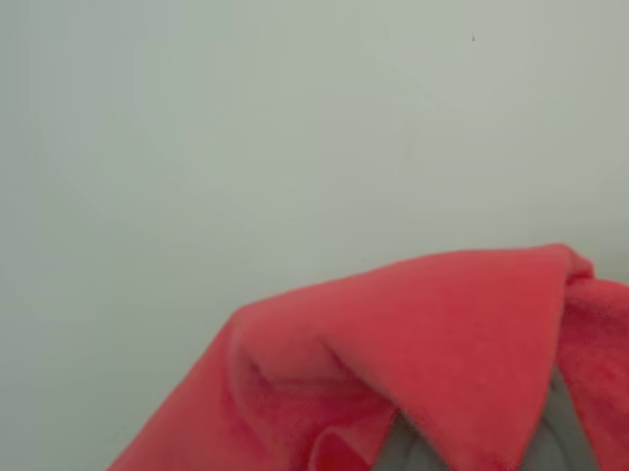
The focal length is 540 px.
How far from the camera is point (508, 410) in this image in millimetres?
65

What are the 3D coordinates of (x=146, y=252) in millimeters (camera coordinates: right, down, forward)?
(-170, 20, 627)

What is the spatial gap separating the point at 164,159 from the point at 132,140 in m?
0.031

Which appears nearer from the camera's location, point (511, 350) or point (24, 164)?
point (511, 350)

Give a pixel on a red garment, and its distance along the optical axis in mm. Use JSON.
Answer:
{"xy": [459, 335], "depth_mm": 75}

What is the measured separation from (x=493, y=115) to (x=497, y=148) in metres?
0.042

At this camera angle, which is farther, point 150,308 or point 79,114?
point 150,308

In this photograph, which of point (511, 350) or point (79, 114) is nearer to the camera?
point (511, 350)

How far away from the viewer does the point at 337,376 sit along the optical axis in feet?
0.273

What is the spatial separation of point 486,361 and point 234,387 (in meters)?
0.045

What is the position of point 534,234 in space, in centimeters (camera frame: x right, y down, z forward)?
(29.0, -0.5, 67.6)

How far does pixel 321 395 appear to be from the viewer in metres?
0.088

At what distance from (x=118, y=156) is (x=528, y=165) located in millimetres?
452

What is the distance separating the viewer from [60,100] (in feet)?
1.796

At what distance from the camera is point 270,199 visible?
624mm

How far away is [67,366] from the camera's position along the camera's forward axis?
670 millimetres

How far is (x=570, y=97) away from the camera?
2.026 feet

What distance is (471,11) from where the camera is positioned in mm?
559
